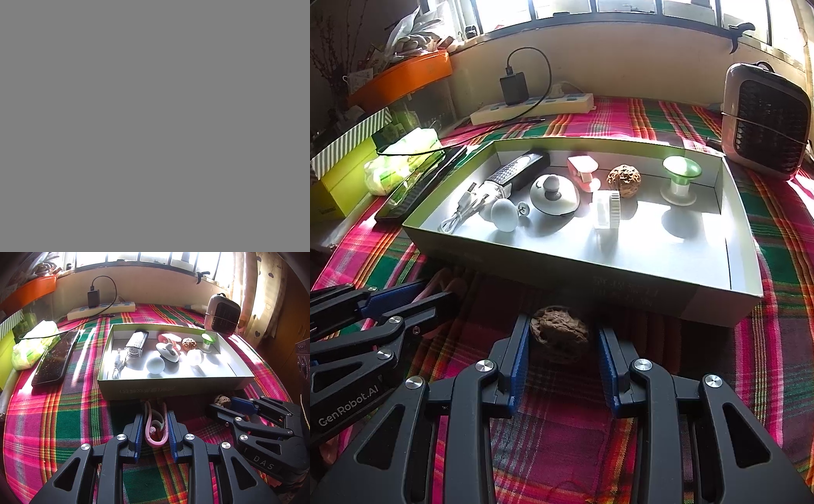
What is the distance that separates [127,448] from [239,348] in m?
0.42

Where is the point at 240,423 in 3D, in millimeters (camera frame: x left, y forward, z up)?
(-78, 85, -36)

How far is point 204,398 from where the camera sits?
160 millimetres

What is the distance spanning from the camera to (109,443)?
7.0 cm

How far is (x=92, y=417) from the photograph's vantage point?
0.399 ft

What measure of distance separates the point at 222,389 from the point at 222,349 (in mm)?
127

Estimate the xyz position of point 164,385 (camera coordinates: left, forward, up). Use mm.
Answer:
(-10, 129, -1)

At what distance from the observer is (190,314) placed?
0.45 m

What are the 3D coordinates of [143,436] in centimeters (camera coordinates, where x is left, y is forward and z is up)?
(1.1, 11.6, -5.6)

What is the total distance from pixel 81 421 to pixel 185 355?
0.20 meters

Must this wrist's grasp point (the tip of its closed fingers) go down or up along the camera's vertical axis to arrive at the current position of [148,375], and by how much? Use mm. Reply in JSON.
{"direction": "up", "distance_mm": 47}

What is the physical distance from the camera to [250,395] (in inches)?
7.07

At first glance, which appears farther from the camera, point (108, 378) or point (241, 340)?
point (241, 340)

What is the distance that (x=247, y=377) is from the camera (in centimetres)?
15.4

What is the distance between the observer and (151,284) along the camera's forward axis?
39.7 centimetres

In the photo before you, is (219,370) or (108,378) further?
(219,370)

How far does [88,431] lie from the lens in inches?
4.35

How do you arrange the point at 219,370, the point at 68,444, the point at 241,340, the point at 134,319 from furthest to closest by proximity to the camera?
the point at 241,340 > the point at 134,319 > the point at 219,370 > the point at 68,444

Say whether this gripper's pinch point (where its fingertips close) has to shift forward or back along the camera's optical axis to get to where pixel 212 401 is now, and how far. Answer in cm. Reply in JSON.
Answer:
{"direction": "forward", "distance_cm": 2.7}

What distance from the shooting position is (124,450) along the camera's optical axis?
0.229 ft

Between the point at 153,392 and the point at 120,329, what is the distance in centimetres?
15.2

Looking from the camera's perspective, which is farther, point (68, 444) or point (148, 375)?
point (148, 375)

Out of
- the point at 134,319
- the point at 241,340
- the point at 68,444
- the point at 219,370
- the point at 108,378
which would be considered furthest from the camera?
the point at 241,340

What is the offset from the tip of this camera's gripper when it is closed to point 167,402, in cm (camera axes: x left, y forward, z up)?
(-1.6, 1.7, 1.1)

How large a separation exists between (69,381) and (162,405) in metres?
0.14

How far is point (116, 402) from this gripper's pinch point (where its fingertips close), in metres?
0.05
